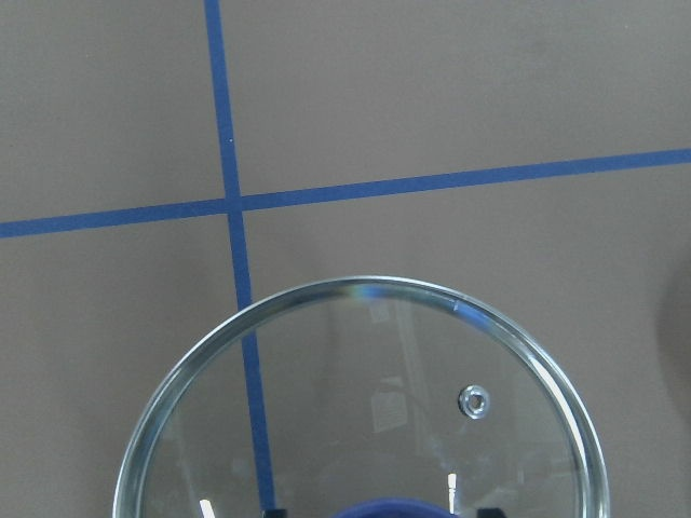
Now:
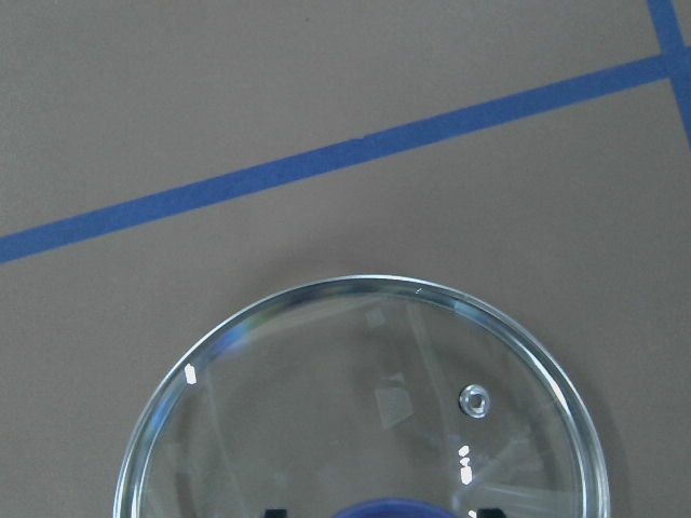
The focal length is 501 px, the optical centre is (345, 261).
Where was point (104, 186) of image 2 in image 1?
out of view
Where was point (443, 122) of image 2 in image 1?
[83, 217]
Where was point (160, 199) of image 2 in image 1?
out of view
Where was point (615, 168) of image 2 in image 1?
[186, 262]
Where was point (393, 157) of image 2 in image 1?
[49, 233]
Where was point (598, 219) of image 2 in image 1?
[169, 291]
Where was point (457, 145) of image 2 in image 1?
[89, 232]
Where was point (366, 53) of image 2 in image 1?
[45, 169]
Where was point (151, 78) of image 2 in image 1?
out of view
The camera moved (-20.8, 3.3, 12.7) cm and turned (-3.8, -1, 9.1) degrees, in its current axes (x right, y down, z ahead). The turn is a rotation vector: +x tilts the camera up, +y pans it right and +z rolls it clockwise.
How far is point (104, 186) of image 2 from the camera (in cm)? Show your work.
Match in image 1: out of view, so can't triangulate
Depth by eye ≈ 19.8 cm
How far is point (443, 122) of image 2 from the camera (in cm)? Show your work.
Match in image 1: (83, 217)
Lens distortion: small
With the camera's turn undone = (83, 217) rotated by (3.8, 1, -9.1) degrees = (86, 225)
Shift in x = 86 - 443 = -357 px
Pixels from centre = 86 - 345 = -259 px
Depth = (focal length × move right - pixels from centre × move ahead) / shift = (501 × (-20.8) - (-259) × 12.7) / (-357) = (-10420.8 - (-3289.3)) / (-357) = -7131.5 / (-357) = 20.0 cm
